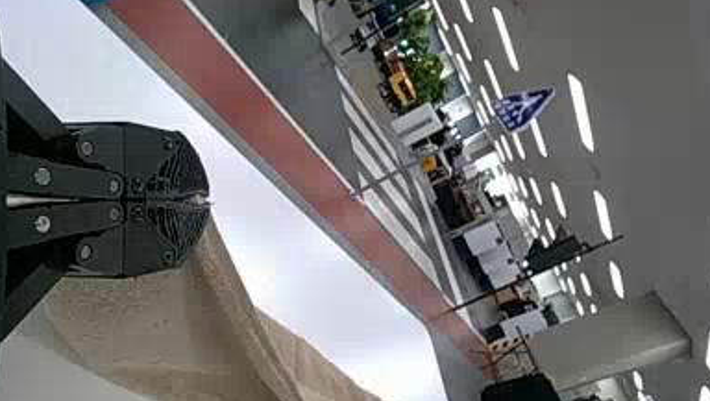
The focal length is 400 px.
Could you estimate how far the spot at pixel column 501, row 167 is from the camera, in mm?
~8013 mm

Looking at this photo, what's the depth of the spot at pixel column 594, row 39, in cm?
~387.6 cm

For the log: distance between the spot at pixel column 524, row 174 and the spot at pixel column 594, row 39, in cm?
~426.1 cm

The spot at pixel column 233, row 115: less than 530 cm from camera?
yes

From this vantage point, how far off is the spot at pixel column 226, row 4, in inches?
~134.6 in

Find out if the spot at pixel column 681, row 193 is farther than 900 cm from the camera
no

